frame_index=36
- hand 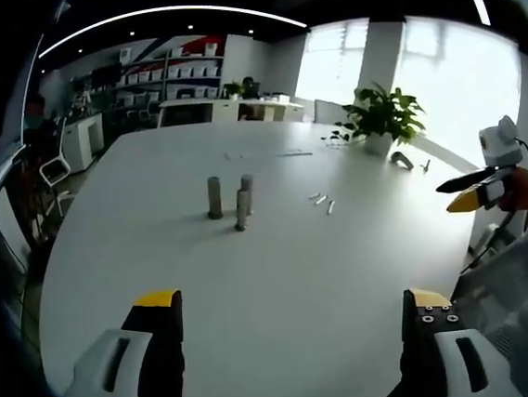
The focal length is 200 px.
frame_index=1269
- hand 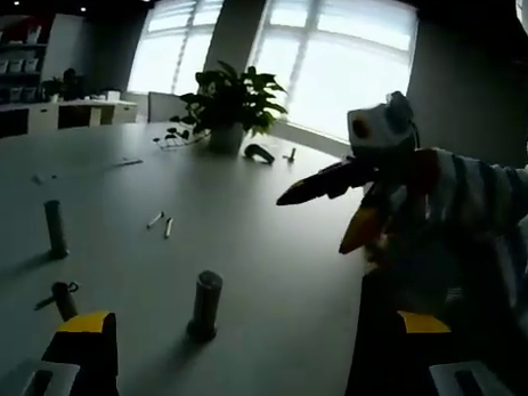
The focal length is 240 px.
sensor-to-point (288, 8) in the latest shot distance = 2203 mm
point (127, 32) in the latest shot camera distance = 3355 mm
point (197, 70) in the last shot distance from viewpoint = 2973 mm
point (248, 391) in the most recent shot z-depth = 146 mm
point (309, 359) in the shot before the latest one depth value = 136 mm
